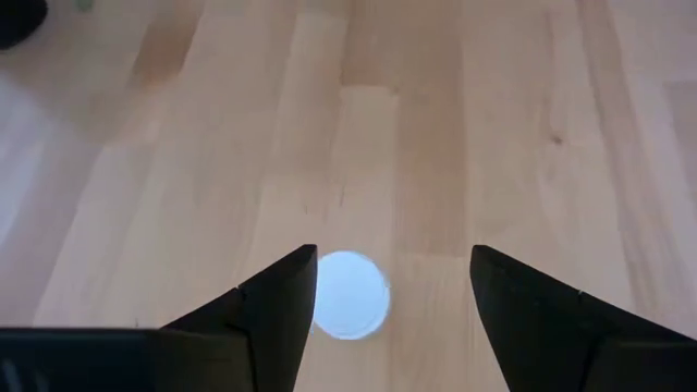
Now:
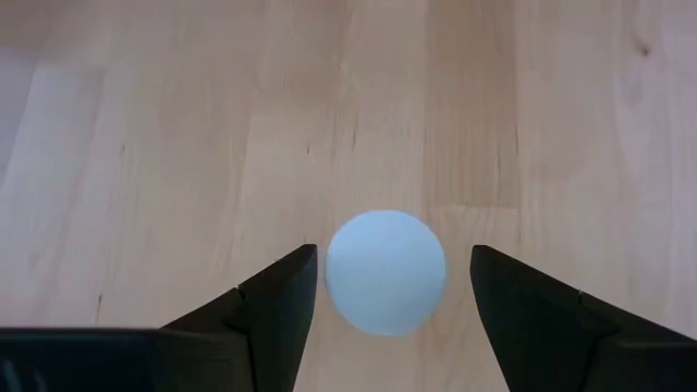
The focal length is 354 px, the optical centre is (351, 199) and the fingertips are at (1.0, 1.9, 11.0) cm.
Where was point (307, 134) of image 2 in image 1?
[305, 197]
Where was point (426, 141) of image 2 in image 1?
[395, 204]
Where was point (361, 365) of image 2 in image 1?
[341, 379]
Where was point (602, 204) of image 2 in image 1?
[530, 257]
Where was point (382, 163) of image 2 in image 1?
[362, 220]
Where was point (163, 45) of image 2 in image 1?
[200, 127]
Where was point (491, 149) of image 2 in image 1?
[445, 212]
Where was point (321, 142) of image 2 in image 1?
[316, 204]
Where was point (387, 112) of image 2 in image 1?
[366, 182]
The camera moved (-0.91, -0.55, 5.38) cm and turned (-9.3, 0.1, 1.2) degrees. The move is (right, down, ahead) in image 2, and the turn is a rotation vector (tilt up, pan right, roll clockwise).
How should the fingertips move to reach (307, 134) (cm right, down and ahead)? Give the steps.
In image 1: (305, 197)
Lens distortion: small
Corrected for the turn = (305, 197) rotated by (9.3, -0.1, -1.2) degrees = (303, 140)
Parallax in y = 140 - 134 = 6 px, too small to triangulate
Estimated depth: about 18.3 cm
Right of the camera = (x - centre x) * depth / focal length = (307 - 351) * 18.3 / 354 = -2.3 cm
Down from the camera = (y - centre y) * depth / focal length = (134 - 199) * 18.3 / 354 = -3.4 cm
From the fingertips = (right, down, depth) - fingertips = (-2.3, -3.4, 18.3) - (1.0, 1.9, 11.0) = (-3.3, -5.3, 7.3) cm
Between the fingers? no
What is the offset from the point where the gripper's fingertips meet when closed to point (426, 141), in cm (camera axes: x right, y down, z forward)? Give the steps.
In image 1: (395, 204)
Lens distortion: small
Corrected for the turn = (395, 204) rotated by (9.3, -0.1, -1.2) degrees = (394, 145)
Parallax in x = 394 - 426 = -32 px
Pixels from centre = 394 - 351 = 43 px
Depth = (focal length * move right - pixels from centre * move ahead) / parallax = (354 * (-0.91) - 43 * 5.38) / (-32) = (-322.14 - 231.34) / (-32) = -553.48 / (-32) = 17.3 cm
Right of the camera = (x - centre x) * depth / focal length = (426 - 351) * 17.3 / 354 = 3.7 cm
Down from the camera = (y - centre y) * depth / focal length = (141 - 199) * 17.3 / 354 = -2.8 cm
From the fingertips = (right, down, depth) - fingertips = (3.7, -2.8, 17.3) - (1.0, 1.9, 11.0) = (2.7, -4.7, 6.3) cm
Between the fingers? no
